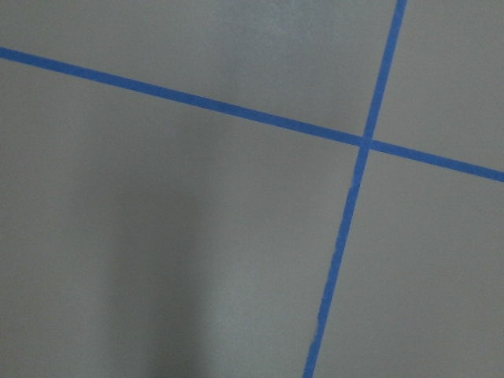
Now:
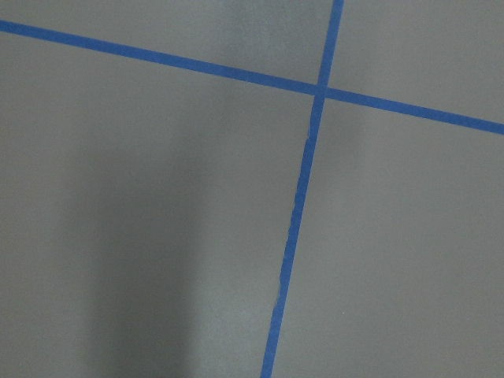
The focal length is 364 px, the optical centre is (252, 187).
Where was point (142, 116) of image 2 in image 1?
[197, 159]
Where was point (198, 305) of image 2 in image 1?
[240, 339]
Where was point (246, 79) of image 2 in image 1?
[296, 128]
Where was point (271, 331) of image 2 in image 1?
[307, 366]
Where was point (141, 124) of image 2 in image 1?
[195, 167]
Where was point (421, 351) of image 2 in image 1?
out of view
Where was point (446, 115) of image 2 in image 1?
[482, 169]
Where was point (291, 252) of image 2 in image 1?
[330, 292]
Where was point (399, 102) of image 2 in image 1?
[439, 155]
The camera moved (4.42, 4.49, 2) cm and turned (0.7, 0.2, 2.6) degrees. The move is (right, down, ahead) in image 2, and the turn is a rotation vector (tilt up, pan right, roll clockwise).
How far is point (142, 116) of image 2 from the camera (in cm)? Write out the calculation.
In image 1: (197, 159)
Lens distortion: small
Corrected for the turn = (197, 159) rotated by (-0.7, -0.2, -2.6) degrees = (195, 166)
Parallax in x = 195 - 142 = 53 px
Pixels from centre = 195 - 252 = -57 px
Depth = (focal length * move right - pixels from centre * move ahead) / parallax = (364 * 4.42 - (-57) * 2) / 53 = (1608.88 - (-114)) / 53 = 1722.88 / 53 = 32.5 cm
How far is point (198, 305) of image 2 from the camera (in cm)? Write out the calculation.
In image 1: (240, 339)
Lens distortion: small
Corrected for the turn = (240, 339) rotated by (-0.7, -0.2, -2.6) degrees = (246, 345)
Parallax in x = 246 - 198 = 48 px
Pixels from centre = 246 - 252 = -6 px
Depth = (focal length * move right - pixels from centre * move ahead) / parallax = (364 * 4.42 - (-6) * 2) / 48 = (1608.88 - (-12)) / 48 = 1620.88 / 48 = 33.8 cm
